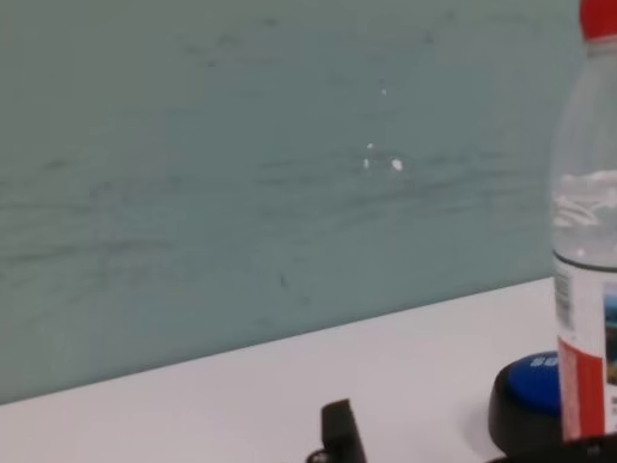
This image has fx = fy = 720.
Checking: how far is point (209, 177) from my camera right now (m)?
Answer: 0.533 m from the camera.
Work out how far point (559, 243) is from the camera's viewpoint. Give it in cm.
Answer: 27.9 cm from the camera.
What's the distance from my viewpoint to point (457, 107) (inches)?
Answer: Estimated at 22.9 in.
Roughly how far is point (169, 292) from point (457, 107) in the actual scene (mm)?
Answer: It comes to 271 mm.
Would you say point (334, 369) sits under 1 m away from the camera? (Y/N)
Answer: Y.
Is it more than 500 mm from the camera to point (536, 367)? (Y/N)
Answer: N.
